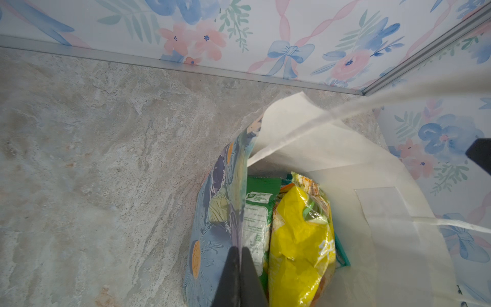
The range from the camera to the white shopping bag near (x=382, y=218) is 18.5 cm.
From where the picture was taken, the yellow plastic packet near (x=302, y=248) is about 14.5 cm away.
